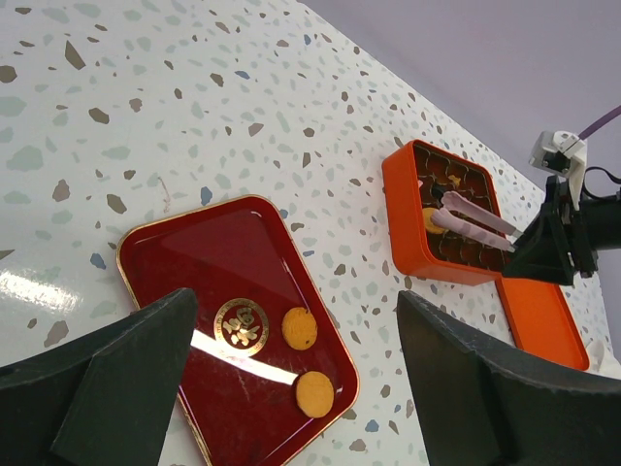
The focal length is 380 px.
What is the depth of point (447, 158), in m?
0.565
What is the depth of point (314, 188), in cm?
47.5
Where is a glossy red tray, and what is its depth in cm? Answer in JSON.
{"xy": [231, 251], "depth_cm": 38.4}
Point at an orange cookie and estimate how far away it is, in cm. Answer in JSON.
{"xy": [313, 388], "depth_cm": 36.9}
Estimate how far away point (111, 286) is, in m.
0.314
